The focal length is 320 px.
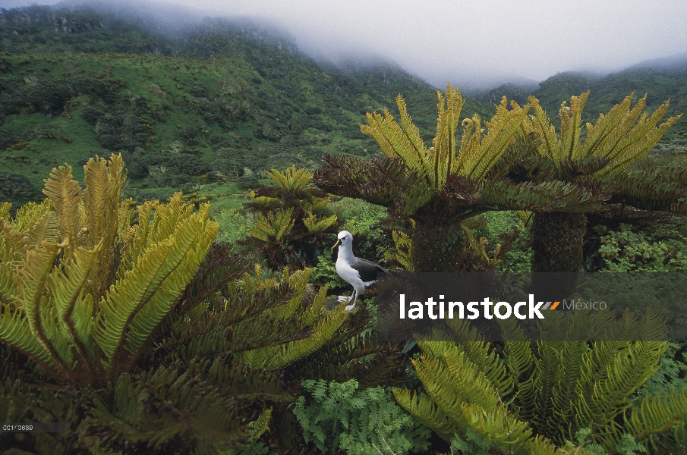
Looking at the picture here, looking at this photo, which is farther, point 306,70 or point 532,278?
point 306,70

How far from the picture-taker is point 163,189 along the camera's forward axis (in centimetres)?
2459

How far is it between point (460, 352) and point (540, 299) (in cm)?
181

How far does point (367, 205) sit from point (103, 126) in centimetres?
3729

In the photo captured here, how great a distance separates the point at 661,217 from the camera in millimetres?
4023

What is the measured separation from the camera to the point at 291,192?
5.67 m

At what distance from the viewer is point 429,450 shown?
174cm

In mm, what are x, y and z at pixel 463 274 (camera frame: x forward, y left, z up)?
(2551, -943, -373)

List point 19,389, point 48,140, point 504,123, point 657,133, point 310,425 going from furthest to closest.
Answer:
point 48,140, point 657,133, point 504,123, point 310,425, point 19,389

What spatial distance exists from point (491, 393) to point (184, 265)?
1.29 m

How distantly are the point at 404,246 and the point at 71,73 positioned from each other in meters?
53.4

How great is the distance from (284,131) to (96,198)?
173 ft

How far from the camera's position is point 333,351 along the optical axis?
1688mm

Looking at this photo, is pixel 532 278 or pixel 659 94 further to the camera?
pixel 659 94

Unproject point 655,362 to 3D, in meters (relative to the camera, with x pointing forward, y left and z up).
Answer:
(1.41, -1.36, -0.59)

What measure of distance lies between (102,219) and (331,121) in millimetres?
62139

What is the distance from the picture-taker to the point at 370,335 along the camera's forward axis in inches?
70.7

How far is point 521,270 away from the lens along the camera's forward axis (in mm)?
4156

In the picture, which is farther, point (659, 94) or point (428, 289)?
point (659, 94)

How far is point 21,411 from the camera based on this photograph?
2.75ft

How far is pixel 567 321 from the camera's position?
192 cm

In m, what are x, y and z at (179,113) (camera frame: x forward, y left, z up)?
(43.03, 21.75, 15.15)

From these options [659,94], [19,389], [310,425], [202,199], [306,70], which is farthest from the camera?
[306,70]
